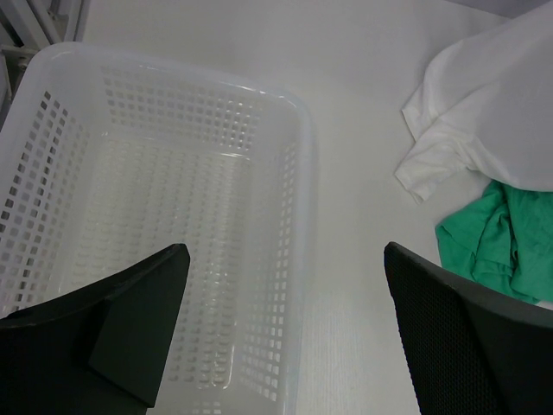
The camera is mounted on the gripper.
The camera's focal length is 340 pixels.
So how far away from us is the white basket near (174, 71) in this picture?
A: 557 mm B: 941 mm C: 195 mm D: 330 mm
D
is the point at (115, 120) closer than 200 mm to the camera
A: No B: Yes
A
Compute the depth of the point at (271, 61) in camera coordinates.
A: 954 mm B: 490 mm
B
I need to know: is the point at (304, 51) nearer the camera than the point at (52, 256) is?
A: No B: Yes
A
What's the distance from my viewpoint to the point at (292, 346)?
A: 284 mm B: 145 mm C: 74 mm D: 556 mm
A
Find the depth of the point at (303, 229).
A: 583 mm B: 318 mm C: 1068 mm
B
Range to the point at (476, 251)?
A: 471 mm B: 885 mm C: 1661 mm
A
